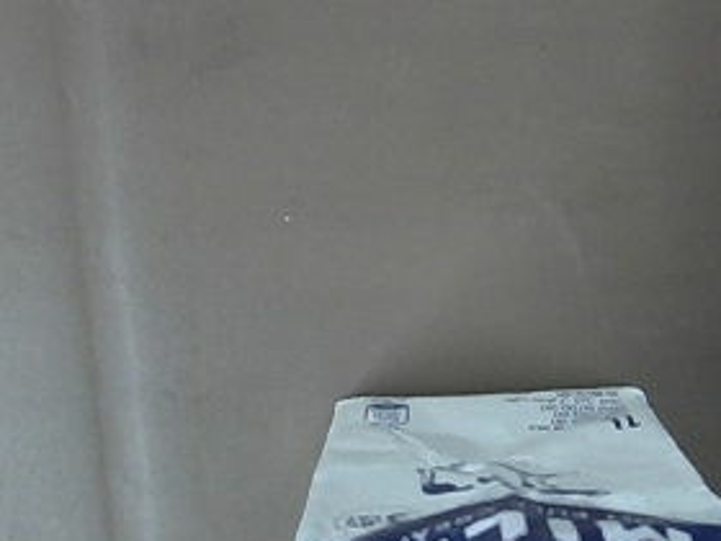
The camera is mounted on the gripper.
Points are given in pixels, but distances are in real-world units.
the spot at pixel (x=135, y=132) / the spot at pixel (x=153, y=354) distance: 2.1 inches.
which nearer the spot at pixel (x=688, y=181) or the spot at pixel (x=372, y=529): The spot at pixel (x=372, y=529).
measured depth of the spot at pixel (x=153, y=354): 11.4 inches.
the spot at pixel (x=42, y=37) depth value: 11.1 inches.
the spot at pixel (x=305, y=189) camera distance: 11.2 inches.
